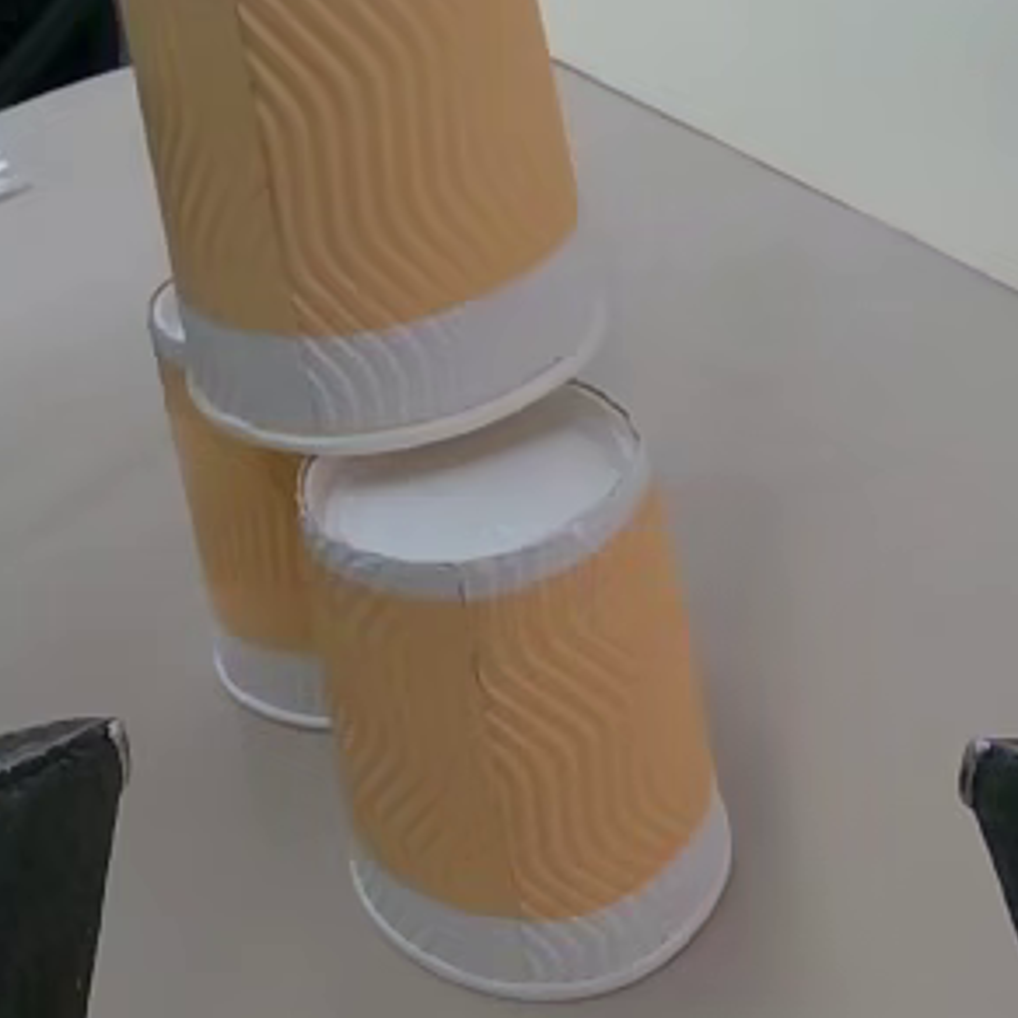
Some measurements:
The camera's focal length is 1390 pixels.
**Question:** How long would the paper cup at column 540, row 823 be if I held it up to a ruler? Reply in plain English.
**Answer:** The longest side of the paper cup at column 540, row 823 is approximately 9.2 cm.

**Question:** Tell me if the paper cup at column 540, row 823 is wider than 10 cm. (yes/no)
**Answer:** no

